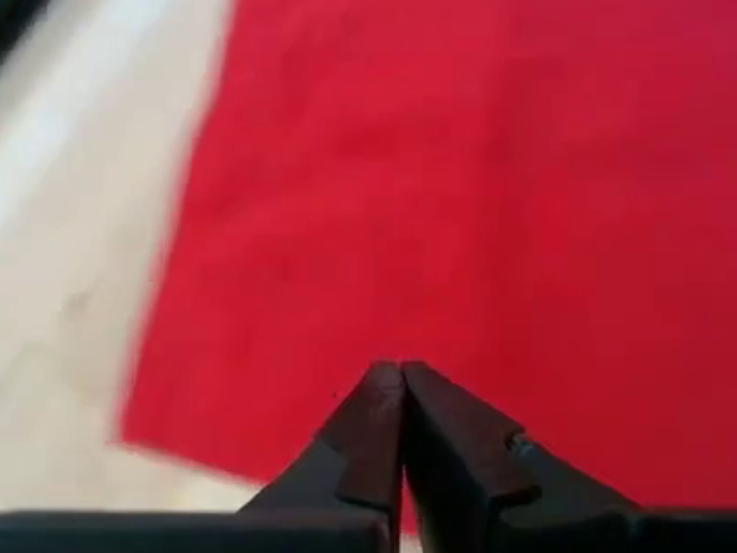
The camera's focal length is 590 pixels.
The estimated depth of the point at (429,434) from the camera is 8.0 centimeters.
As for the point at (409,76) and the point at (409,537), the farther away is the point at (409,76).
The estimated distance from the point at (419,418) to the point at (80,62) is 24.1 centimeters.
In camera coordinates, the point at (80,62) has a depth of 25.0 centimeters.
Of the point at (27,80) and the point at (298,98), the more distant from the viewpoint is the point at (27,80).
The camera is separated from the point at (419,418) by 8.4 centimeters.
